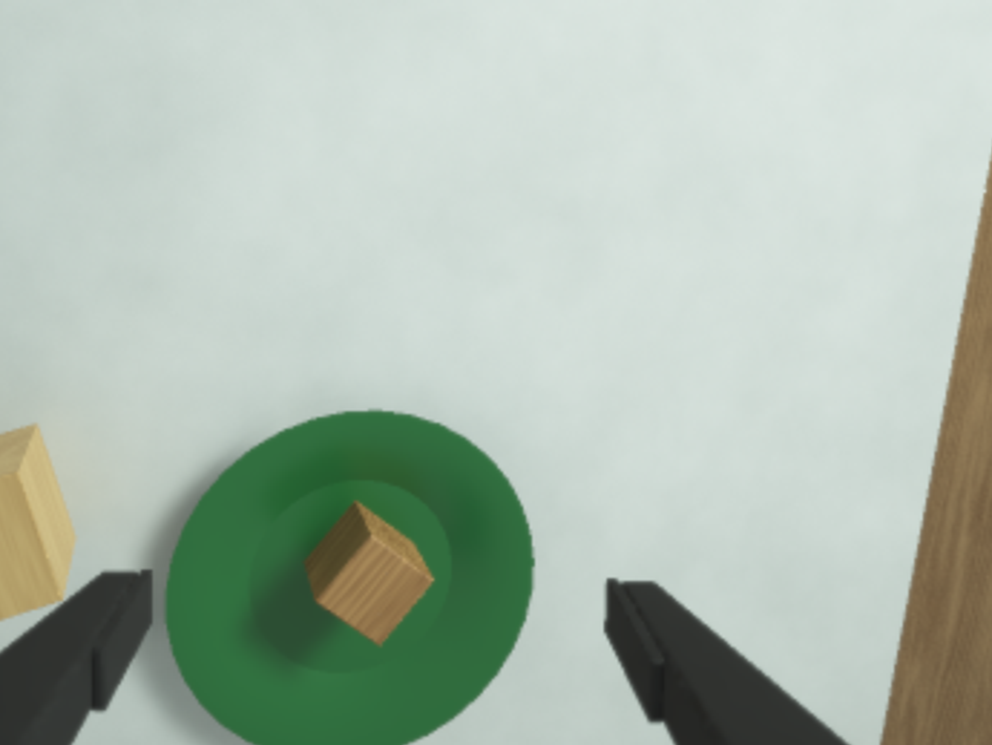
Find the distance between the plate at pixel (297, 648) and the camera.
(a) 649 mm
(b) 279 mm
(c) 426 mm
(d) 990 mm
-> (c) 426 mm
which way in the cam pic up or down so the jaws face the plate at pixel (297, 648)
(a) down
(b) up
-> (a) down
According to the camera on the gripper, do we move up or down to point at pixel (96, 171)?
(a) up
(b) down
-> (a) up
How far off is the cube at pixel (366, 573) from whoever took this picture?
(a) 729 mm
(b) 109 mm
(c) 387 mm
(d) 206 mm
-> (c) 387 mm
